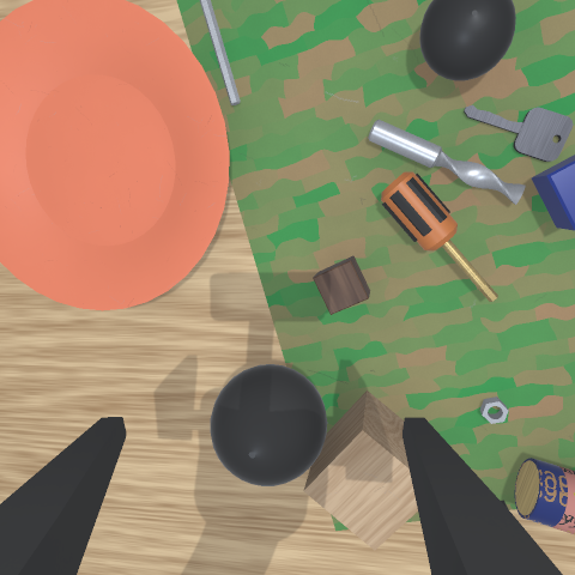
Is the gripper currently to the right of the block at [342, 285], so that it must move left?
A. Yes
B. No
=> B
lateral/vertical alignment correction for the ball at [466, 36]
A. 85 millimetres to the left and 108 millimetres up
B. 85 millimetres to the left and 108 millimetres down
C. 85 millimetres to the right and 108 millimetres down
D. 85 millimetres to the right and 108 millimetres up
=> D
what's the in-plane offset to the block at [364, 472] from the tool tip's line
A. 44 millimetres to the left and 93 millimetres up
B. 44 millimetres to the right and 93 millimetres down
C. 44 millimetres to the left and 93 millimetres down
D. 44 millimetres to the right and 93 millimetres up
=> B
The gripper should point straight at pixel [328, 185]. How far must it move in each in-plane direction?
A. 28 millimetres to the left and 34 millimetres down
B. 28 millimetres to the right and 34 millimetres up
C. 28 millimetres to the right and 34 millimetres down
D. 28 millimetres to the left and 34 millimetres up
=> B
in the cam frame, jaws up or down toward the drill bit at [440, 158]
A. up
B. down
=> A
